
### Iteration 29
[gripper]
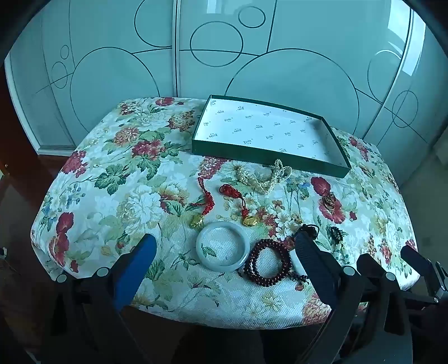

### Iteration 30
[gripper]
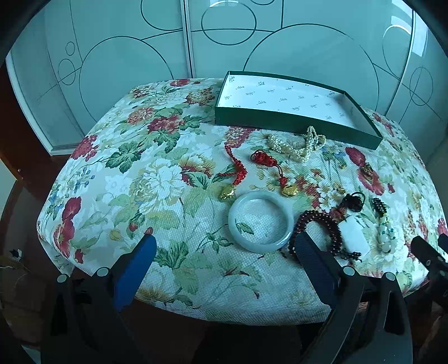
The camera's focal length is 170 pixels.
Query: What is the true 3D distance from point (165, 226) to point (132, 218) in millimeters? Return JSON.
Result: {"result_mm": 46}
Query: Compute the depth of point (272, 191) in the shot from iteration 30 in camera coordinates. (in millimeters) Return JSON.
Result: {"result_mm": 198}
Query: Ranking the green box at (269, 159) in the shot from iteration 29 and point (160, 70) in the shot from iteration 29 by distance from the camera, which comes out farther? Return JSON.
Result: {"result": "point (160, 70) in the shot from iteration 29"}
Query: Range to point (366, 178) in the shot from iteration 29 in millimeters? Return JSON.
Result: {"result_mm": 334}
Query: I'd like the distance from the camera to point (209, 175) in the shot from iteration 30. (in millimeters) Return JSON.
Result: {"result_mm": 214}
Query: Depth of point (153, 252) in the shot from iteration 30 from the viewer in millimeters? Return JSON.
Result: {"result_mm": 105}
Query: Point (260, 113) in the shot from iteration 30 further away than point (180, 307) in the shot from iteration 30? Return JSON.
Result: {"result": true}
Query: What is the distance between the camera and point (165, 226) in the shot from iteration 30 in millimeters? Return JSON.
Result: {"result_mm": 175}
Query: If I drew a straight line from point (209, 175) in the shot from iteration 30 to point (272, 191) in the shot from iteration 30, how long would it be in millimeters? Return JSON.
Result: {"result_mm": 80}
